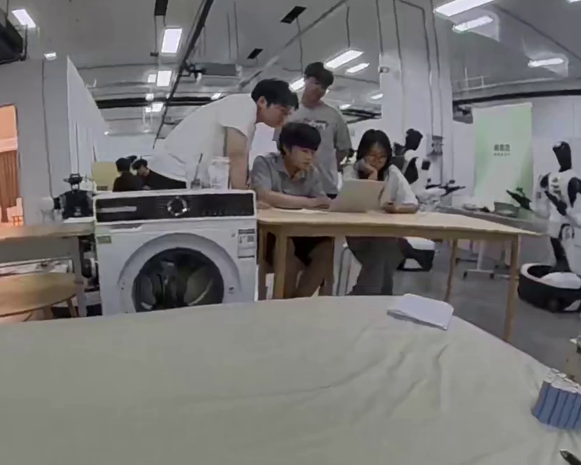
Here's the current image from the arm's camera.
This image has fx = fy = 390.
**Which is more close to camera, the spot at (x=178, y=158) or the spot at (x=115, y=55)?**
spot at (x=178, y=158)

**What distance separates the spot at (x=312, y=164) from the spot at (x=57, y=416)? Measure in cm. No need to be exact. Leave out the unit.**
207

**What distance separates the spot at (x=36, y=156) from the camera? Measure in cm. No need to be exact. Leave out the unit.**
512

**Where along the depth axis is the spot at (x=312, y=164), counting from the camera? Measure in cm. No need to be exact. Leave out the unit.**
233

